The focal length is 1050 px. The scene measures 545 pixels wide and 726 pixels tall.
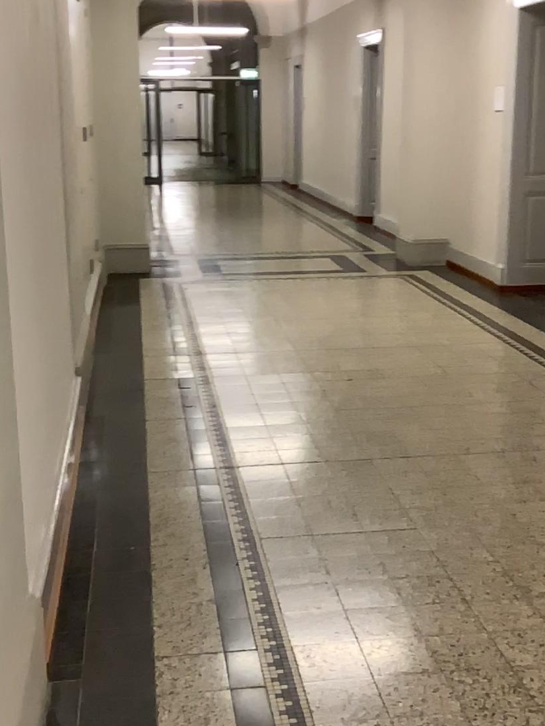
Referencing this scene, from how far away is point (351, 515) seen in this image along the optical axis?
13.4 feet

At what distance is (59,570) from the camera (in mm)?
3608

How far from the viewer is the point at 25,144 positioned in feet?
10.2

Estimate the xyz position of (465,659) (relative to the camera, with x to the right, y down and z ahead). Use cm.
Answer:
(55, 85, 302)

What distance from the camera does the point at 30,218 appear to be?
125 inches

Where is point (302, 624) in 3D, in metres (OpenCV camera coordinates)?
(0.09, 0.80, 3.23)

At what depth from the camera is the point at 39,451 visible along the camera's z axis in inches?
121

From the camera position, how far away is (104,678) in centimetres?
293

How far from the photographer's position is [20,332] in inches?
112

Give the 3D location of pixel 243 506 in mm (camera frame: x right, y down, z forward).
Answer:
(-117, 565, 4176)

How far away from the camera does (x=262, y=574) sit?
11.7 ft

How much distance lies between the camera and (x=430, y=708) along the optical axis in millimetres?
2773
